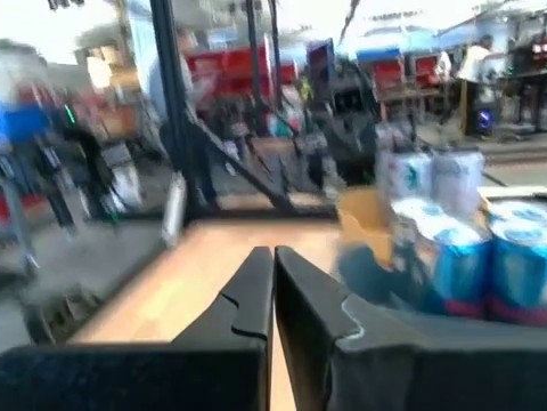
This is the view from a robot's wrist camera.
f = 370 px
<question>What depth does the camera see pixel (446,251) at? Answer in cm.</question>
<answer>28.5 cm or so.</answer>
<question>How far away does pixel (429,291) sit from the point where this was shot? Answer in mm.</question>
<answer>Around 301 mm.</answer>
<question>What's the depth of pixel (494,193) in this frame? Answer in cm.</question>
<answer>Roughly 82.9 cm.</answer>
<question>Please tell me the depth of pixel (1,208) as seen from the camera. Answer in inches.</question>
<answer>105.1 in.</answer>
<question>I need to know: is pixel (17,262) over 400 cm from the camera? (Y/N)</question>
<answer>N</answer>
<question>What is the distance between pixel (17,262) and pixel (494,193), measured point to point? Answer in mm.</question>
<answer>Roughly 3149 mm in a straight line.</answer>
